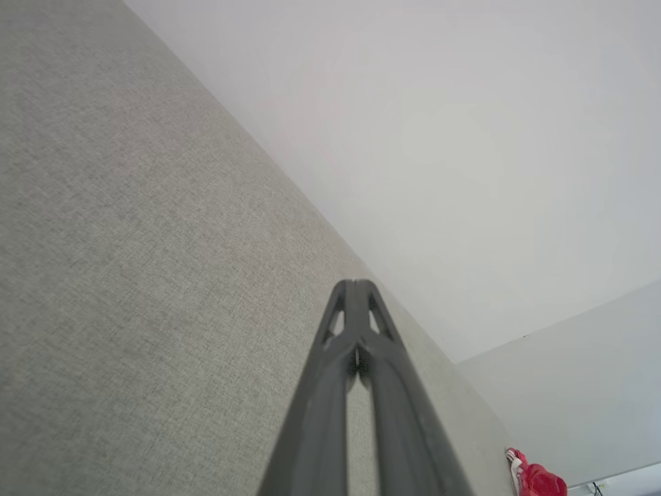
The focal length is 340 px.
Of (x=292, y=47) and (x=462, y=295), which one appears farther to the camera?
(x=462, y=295)

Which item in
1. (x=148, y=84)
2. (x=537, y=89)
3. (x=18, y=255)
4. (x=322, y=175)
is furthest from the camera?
(x=322, y=175)

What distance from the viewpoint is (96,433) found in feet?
0.49

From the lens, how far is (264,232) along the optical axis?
1.009 feet

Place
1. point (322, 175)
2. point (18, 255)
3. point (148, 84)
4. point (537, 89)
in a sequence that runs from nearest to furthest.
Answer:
point (18, 255)
point (148, 84)
point (537, 89)
point (322, 175)

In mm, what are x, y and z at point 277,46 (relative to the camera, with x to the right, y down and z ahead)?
(-78, -300, 495)

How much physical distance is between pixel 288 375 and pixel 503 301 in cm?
64.7

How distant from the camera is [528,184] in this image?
0.56 m

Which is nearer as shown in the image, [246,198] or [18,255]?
[18,255]

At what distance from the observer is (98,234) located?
19.1 cm

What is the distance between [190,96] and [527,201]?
0.56 metres

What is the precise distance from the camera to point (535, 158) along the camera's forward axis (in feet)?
1.75

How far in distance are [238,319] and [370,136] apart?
420mm

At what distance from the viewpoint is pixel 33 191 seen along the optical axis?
17.6 cm

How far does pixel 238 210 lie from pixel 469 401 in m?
0.42

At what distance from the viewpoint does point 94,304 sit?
0.17m

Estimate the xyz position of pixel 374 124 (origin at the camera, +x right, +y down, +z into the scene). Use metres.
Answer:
(0.074, -0.204, 0.544)

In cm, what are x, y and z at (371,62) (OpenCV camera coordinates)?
(6.3, -27.9, 49.2)

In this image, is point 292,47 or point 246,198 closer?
point 246,198

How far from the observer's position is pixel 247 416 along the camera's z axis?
0.664 feet

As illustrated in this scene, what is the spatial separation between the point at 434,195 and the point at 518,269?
0.836 ft

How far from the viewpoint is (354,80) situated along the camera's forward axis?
1.674 feet

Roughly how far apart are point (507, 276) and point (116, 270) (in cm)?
70.1
